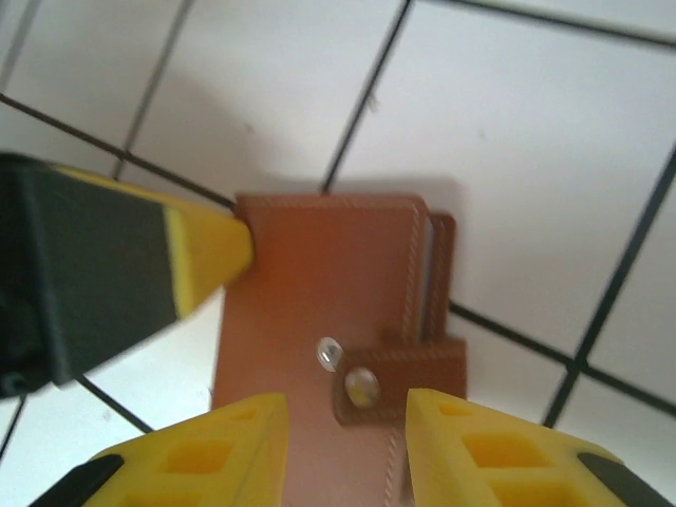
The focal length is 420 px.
Quick one: in the hand's frame, is the card holder at (317, 275) up or down from the tool line, and how far? [cm] 0.5 up
What is the depth gap between the gripper fingertips and the snap strap at (407, 375), along the approach direction only? [cm] Just the number. 2.5
teleop check: sideways distance from claw to the snap strap at (407, 375)? [cm] 1.8 right
What depth would a depth sensor at the camera report for the card holder at (317, 275)? [cm] Just the number. 13.9
